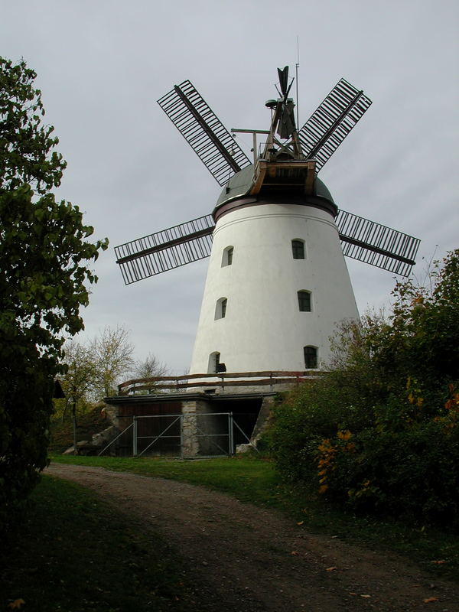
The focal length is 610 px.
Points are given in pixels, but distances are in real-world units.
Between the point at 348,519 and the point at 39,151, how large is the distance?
24.3 ft

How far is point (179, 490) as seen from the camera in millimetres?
12727

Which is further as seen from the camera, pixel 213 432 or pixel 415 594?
pixel 213 432

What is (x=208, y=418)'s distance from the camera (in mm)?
21562

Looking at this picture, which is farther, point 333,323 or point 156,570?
point 333,323

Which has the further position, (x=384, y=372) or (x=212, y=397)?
(x=212, y=397)

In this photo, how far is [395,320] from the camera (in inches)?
488

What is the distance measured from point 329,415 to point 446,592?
17.4 ft

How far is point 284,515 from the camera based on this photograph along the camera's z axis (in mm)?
10672

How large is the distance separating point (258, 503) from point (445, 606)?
521 cm

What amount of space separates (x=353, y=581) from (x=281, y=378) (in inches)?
541

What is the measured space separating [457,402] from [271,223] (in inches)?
624

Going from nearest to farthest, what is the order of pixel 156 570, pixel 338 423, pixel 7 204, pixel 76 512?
pixel 7 204 < pixel 156 570 < pixel 76 512 < pixel 338 423

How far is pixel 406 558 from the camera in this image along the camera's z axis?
8.24m

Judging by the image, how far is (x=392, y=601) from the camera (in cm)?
688

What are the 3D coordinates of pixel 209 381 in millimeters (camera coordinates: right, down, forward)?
(-720, 2780, 22516)

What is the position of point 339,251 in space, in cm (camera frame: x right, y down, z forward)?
(451, -225, 2509)

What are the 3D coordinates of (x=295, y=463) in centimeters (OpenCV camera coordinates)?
(132, 312, 1213)

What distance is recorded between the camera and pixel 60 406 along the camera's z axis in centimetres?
2998

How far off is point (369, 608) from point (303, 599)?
74cm

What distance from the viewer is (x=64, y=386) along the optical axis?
26.6 metres

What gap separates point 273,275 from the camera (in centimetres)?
2323

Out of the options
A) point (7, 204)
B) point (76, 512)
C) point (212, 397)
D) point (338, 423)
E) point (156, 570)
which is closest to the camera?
point (7, 204)
